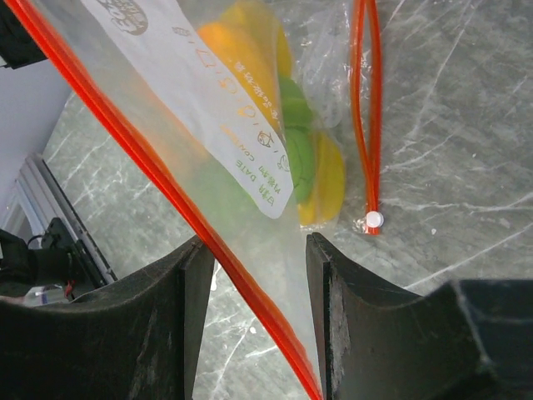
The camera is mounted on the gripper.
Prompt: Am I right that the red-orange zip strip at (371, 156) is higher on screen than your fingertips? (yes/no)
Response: Yes.

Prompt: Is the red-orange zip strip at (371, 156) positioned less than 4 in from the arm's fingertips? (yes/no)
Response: No.

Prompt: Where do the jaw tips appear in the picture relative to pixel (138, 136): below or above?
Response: Below.

